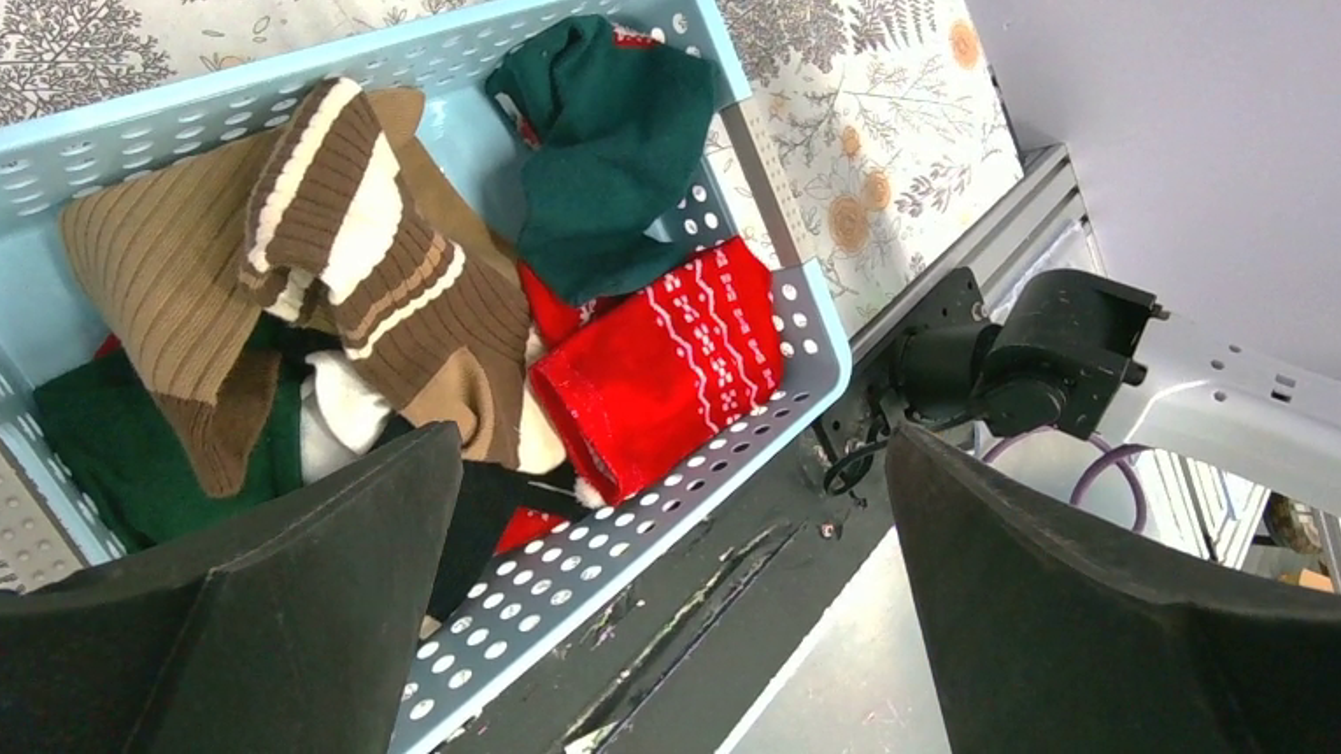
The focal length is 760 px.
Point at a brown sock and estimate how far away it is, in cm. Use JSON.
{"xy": [354, 262], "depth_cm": 21.7}
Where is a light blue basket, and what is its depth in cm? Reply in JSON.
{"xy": [23, 332], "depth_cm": 24.6}
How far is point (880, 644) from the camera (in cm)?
49.3
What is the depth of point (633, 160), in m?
0.33
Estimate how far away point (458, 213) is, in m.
0.33
